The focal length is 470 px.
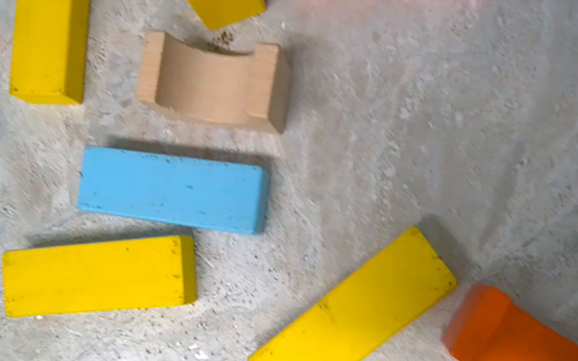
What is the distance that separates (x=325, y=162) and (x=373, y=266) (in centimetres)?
5.1

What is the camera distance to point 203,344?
0.707ft

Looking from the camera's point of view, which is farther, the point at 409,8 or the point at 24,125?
the point at 24,125

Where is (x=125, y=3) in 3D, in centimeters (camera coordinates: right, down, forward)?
(-8.1, -8.0, 24.8)

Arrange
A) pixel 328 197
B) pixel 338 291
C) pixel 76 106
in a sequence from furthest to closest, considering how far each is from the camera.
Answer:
pixel 76 106 → pixel 328 197 → pixel 338 291

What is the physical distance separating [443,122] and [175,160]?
120mm

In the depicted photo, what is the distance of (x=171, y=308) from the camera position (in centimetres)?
22.0

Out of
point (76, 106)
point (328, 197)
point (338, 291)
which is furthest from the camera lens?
point (76, 106)

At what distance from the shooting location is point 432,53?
8.66 inches

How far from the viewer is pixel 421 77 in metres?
0.219

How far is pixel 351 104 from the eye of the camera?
0.728 feet

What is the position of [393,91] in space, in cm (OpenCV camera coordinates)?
(4.8, -3.6, 22.0)

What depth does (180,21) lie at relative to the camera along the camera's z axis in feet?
0.793

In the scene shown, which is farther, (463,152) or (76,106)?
(76,106)

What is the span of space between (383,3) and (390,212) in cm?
8.9

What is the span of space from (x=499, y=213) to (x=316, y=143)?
0.085 m

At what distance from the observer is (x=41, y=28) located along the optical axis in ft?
0.773

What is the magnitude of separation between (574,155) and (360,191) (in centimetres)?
9.1

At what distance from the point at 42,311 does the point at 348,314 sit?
5.64 inches

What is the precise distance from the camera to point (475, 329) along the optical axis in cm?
17.2

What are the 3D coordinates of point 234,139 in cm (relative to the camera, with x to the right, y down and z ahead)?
(-2.5, -1.7, 22.8)

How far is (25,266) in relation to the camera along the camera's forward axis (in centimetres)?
21.8

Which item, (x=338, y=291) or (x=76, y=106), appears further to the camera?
(x=76, y=106)
